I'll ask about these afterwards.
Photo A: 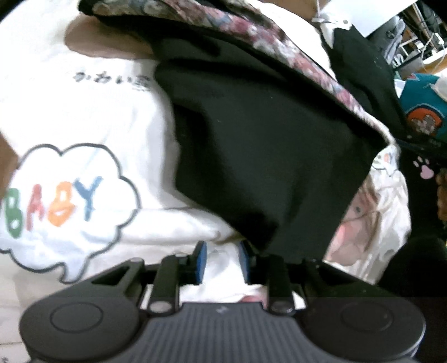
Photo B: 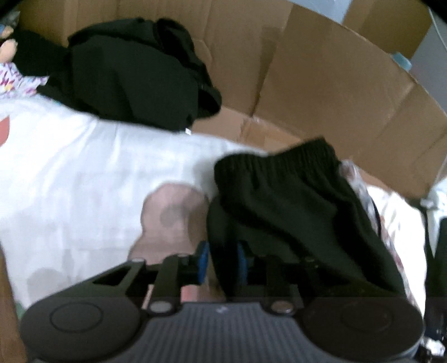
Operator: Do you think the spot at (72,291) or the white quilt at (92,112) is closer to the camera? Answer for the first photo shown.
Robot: spot at (72,291)
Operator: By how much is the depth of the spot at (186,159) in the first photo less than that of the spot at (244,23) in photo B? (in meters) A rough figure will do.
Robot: 0.03
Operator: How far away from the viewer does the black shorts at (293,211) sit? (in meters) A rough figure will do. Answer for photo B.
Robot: 0.18
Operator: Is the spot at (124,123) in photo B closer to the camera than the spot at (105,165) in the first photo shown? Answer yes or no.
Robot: no
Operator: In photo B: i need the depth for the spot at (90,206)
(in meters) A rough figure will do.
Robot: 0.18
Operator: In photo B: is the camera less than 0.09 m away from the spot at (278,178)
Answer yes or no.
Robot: no
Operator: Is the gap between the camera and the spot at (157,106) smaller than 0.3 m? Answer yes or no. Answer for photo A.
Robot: yes
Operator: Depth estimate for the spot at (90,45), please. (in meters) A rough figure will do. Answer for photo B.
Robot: 0.17
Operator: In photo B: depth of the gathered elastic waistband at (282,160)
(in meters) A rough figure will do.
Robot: 0.20
